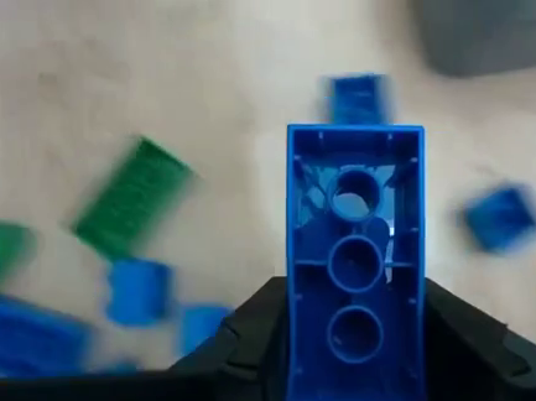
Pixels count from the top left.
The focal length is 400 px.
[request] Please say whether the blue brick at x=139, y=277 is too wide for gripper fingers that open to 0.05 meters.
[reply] nope
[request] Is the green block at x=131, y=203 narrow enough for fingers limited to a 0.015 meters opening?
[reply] nope
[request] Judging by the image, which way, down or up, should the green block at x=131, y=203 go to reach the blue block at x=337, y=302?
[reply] down
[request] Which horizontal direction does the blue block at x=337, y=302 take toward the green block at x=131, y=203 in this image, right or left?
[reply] left
